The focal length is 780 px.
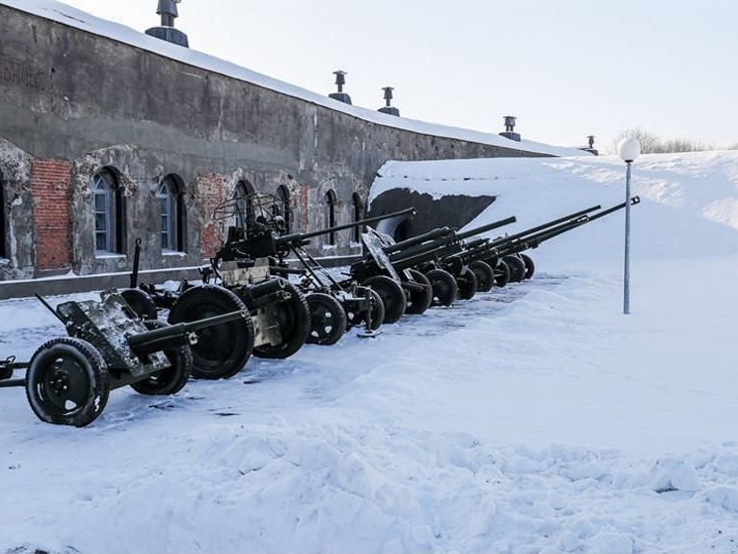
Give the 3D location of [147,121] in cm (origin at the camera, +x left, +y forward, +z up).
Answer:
(412, 1449, 289)

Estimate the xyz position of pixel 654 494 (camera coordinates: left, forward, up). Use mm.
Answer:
(-1370, 3740, -1046)

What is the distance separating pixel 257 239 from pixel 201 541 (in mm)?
6227

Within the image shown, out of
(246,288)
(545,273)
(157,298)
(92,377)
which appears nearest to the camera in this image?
(92,377)

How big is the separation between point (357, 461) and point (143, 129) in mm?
11906

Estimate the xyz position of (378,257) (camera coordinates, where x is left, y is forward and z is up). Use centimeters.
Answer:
(-13, 1059, 26)

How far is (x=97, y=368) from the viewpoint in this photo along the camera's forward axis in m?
5.09

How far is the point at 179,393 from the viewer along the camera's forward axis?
6.23 m

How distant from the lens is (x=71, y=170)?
12.7 meters

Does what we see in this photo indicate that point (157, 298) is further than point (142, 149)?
No

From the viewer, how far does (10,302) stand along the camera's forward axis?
11.2 meters

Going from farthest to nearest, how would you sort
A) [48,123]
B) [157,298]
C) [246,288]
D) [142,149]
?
1. [142,149]
2. [48,123]
3. [157,298]
4. [246,288]

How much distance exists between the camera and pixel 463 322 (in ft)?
34.6

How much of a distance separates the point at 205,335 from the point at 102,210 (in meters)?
8.04

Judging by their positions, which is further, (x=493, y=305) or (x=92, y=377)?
(x=493, y=305)

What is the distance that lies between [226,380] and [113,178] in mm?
8441

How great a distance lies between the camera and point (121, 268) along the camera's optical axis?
14.0 metres

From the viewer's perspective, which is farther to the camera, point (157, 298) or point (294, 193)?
point (294, 193)

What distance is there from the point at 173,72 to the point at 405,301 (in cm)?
790

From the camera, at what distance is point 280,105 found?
19208 millimetres

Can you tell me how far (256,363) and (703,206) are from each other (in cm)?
1715

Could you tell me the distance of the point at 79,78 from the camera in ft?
42.2

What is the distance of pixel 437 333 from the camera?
951 centimetres
